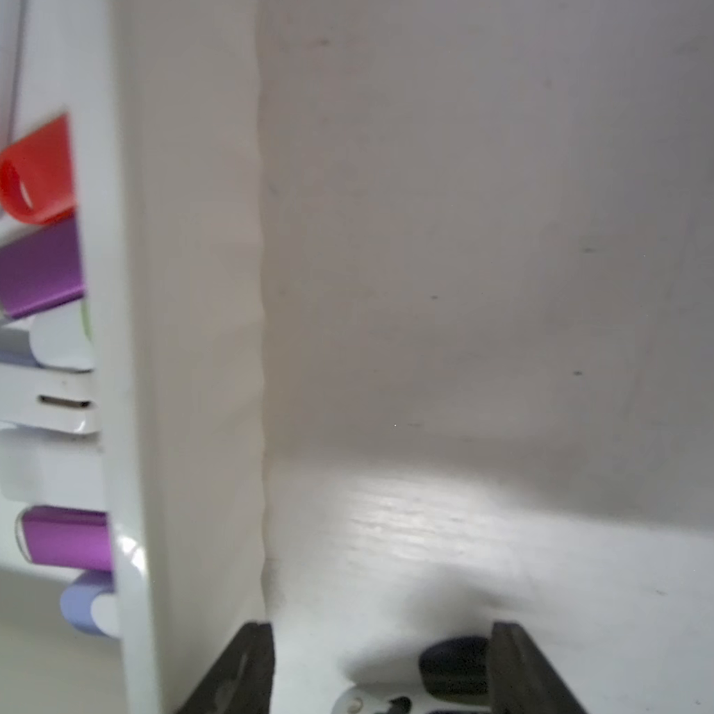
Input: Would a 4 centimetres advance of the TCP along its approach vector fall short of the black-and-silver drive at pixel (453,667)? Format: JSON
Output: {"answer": false}
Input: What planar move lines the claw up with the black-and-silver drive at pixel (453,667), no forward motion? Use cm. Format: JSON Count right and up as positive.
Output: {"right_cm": 2.4, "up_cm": -3.5}
